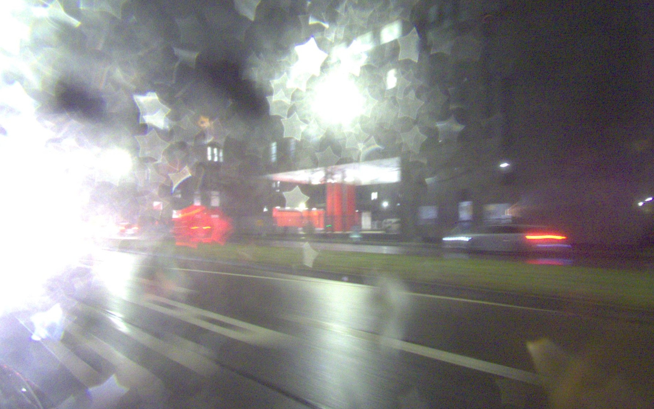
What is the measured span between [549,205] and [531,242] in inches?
429

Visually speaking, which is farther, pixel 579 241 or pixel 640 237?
pixel 640 237

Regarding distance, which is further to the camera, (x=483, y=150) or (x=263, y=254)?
(x=483, y=150)

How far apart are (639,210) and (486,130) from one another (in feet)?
34.8

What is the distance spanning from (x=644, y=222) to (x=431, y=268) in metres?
20.4

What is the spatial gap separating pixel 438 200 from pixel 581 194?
970 centimetres

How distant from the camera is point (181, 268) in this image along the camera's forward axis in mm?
11068

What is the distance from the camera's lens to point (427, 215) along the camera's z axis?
31.0m

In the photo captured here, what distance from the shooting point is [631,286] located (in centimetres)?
679

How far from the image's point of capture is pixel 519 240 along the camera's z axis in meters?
16.6

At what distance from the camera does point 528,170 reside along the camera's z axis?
2613 cm

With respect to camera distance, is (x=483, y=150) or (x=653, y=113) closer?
(x=653, y=113)

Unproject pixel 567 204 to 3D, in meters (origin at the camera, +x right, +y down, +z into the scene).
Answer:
(15.95, 0.01, 24.52)

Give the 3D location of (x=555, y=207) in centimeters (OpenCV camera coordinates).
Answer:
(1541, 20, 2496)

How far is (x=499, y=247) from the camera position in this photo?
56.3 ft

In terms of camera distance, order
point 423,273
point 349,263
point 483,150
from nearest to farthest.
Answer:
point 423,273
point 349,263
point 483,150

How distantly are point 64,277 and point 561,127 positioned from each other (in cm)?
2813

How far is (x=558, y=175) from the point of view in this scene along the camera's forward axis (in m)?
24.9

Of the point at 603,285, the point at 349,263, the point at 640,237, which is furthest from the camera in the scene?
the point at 640,237

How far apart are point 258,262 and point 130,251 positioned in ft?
28.9

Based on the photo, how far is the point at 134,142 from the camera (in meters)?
71.8

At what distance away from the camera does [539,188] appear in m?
25.6

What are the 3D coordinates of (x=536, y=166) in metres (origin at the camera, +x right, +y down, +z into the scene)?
(14.57, -2.57, 25.80)
